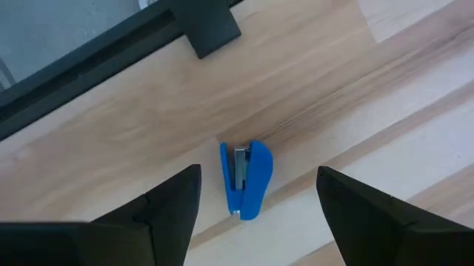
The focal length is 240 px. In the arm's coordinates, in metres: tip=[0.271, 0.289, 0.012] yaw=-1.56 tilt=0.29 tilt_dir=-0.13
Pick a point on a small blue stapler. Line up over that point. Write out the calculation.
Small blue stapler: pixel (246, 179)
Going straight down, the gripper lands at: (258, 171)
Gap right in the image ≈ -0.005 m
Gap up in the image ≈ -0.005 m
Image right, in the arm's axes = (cos(yaw), sin(yaw)) = (cos(-1.56), sin(-1.56)) = (0.011, -1.000)
Image up, in the arm's axes = (-sin(yaw), cos(yaw)) = (1.000, 0.011)
Move = gap right × image right + gap up × image up = -0.005 × (0.011, -1.000) + (-0.005) × (1.000, 0.011) = (-0.005, 0.005) m
Goal = tip + move = (0.271, 0.289) + (-0.005, 0.005) = (0.266, 0.294) m
Distance to move = √((-0.005)² + 0.005²) = 0.007 m
Lined up before the move (within 0.02 m)? 0.007 < 0.02, so yes
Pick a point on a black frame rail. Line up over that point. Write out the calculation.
Black frame rail: pixel (111, 51)
Going straight down, the gripper lands at: (258, 171)
Gap right in the image ≈ -0.073 m
Gap up in the image ≈ 0.059 m
Image right, in the arm's axes = (cos(yaw), sin(yaw)) = (cos(-1.56), sin(-1.56)) = (0.011, -1.000)
Image up, in the arm's axes = (-sin(yaw), cos(yaw)) = (1.000, 0.011)
Move = gap right × image right + gap up × image up = -0.073 × (0.011, -1.000) + 0.059 × (1.000, 0.011) = (0.058, 0.074) m
Goal = tip + move = (0.271, 0.289) + (0.058, 0.074) = (0.329, 0.363) m
Distance to move = √(0.058² + 0.074²) = 0.094 m
Lined up before the move (within 0.02 m)? 0.094 ≥ 0.02, so no
